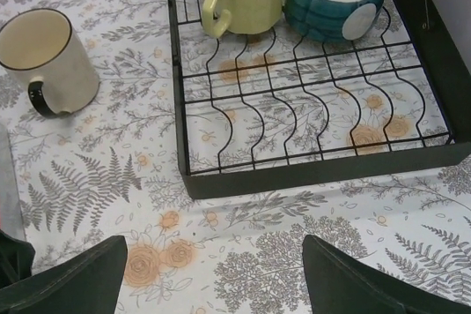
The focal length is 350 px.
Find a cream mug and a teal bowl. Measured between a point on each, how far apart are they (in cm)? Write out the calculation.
Cream mug: at (38, 48), depth ≈ 40.1 cm
Teal bowl: at (326, 12), depth ≈ 37.9 cm
Difference across the image ≈ 33.1 cm
Depth difference = 40.1 - 37.9 = 2.2 cm
Distance = √(difference across the image² + depth difference²) = √(33.1² + 2.2²) = 33.2 cm
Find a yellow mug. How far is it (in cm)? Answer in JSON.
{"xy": [247, 8], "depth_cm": 39.2}
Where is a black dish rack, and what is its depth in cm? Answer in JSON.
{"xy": [297, 70], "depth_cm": 41.8}
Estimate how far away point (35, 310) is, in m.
0.08
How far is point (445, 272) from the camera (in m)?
0.33
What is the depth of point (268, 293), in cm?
33.5
